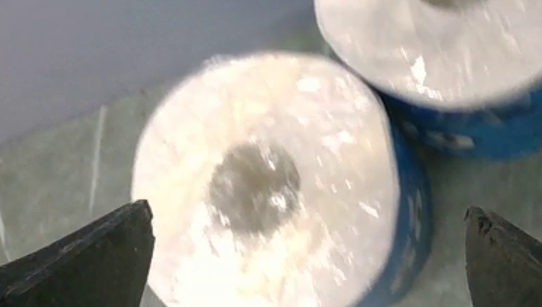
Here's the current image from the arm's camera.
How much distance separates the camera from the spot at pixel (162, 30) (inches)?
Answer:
Around 12.9 in
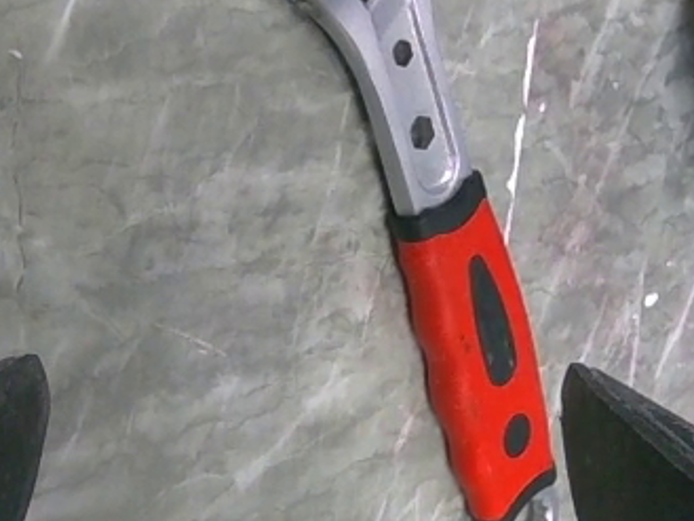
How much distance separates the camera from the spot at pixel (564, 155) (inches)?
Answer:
Around 11.2 in
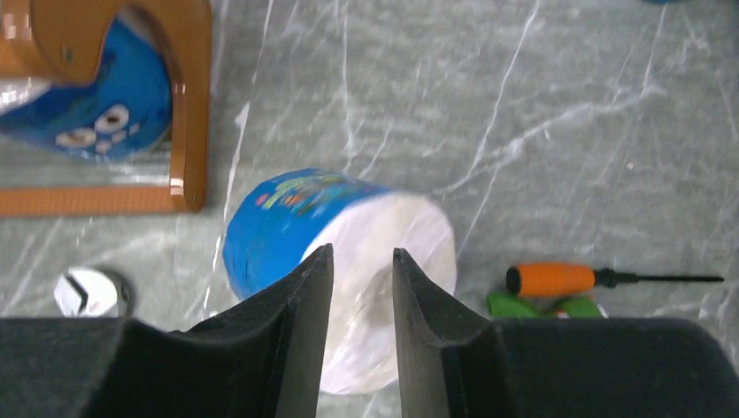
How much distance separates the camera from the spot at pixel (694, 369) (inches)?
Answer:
Around 1.2 in
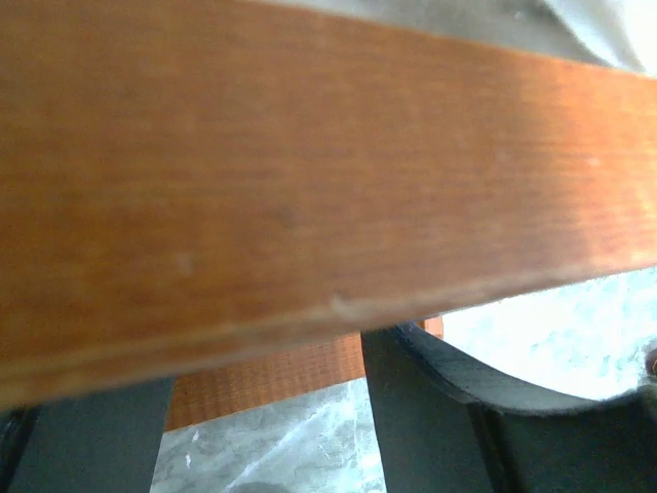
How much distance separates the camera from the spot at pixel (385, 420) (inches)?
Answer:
Around 4.4 in
